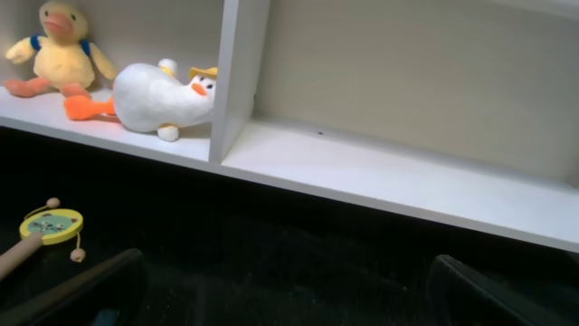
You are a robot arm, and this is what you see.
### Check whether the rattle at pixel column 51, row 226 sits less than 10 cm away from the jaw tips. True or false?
false

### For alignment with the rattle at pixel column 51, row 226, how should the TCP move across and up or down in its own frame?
23.1 cm left; 11.2 cm down

